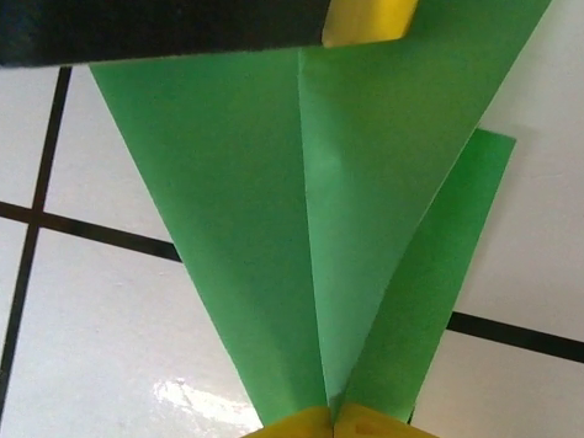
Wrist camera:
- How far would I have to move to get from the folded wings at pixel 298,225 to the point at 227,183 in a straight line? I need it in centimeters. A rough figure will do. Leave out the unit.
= 2
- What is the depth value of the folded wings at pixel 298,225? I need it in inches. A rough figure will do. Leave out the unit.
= 4
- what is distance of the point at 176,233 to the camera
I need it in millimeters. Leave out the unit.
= 115
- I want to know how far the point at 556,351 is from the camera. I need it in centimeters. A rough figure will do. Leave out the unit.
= 9
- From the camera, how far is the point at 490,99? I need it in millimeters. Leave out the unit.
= 96
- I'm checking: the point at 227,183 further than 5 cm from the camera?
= Yes
